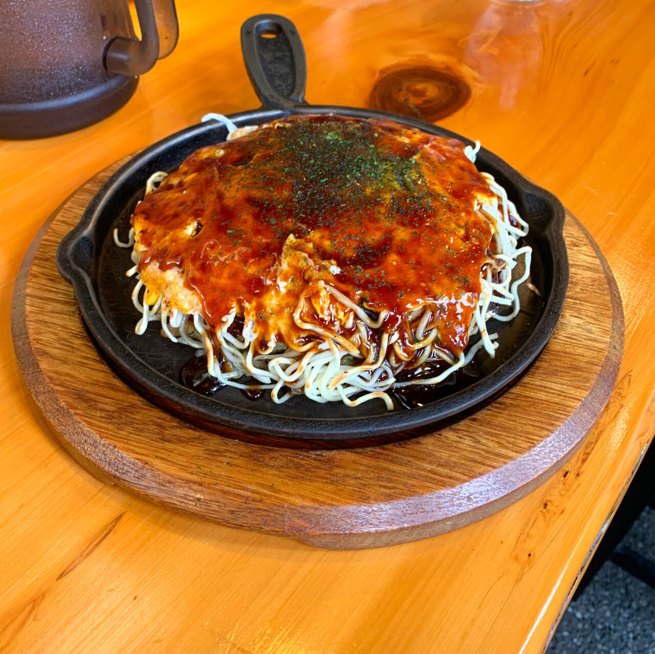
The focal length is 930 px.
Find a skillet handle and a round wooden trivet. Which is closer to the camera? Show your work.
Skillet handle: pixel (274, 60), depth ≈ 57.0 cm
Round wooden trivet: pixel (319, 476), depth ≈ 39.1 cm
Compare the depths: 39.1 < 57.0
Answer: round wooden trivet
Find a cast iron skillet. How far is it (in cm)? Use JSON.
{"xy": [292, 415], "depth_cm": 41.4}
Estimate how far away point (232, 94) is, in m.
0.634
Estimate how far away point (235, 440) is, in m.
0.403
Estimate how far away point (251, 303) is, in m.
0.416
